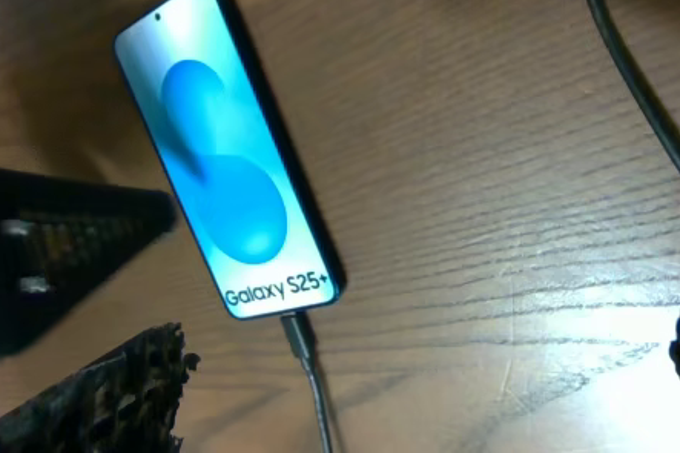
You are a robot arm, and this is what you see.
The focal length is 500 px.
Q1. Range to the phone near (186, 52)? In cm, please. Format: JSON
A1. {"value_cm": 22.5}

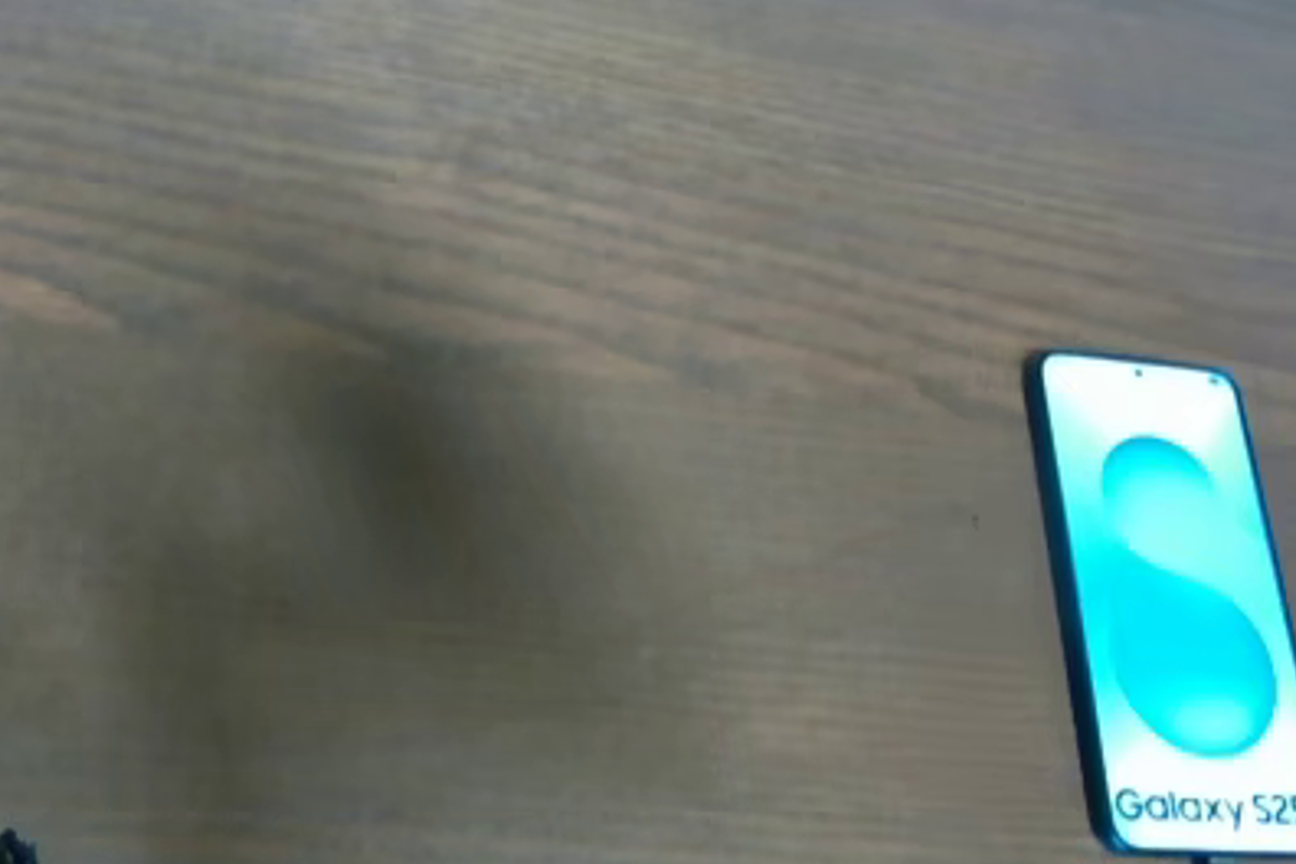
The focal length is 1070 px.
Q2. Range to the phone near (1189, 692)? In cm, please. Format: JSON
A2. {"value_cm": 31.3}

